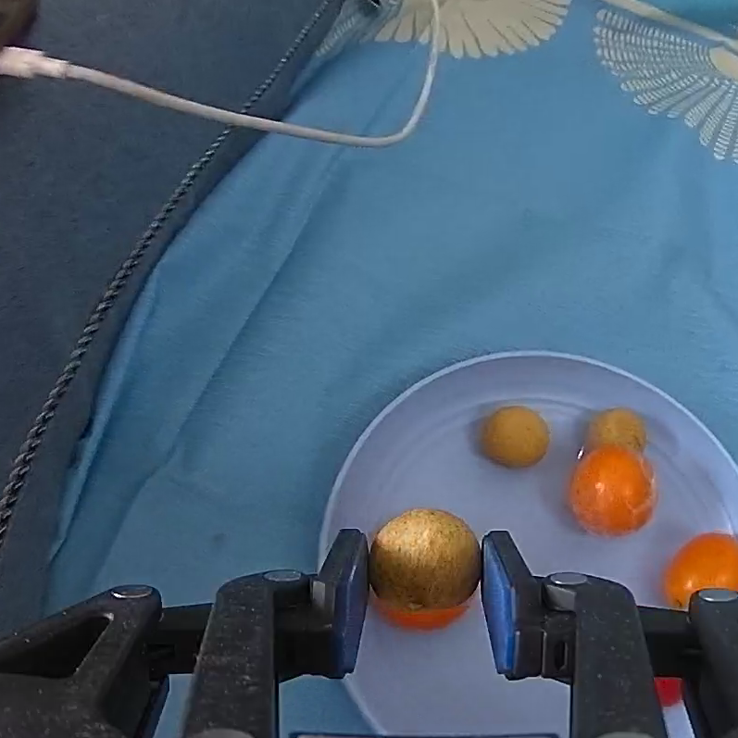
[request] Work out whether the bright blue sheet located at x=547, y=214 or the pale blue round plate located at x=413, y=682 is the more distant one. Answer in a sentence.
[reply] The bright blue sheet is farther.
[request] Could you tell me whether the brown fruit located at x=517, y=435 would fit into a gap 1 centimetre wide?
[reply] No.
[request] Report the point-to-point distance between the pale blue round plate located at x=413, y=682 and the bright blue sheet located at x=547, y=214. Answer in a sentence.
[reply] I'd say 25.4 centimetres.
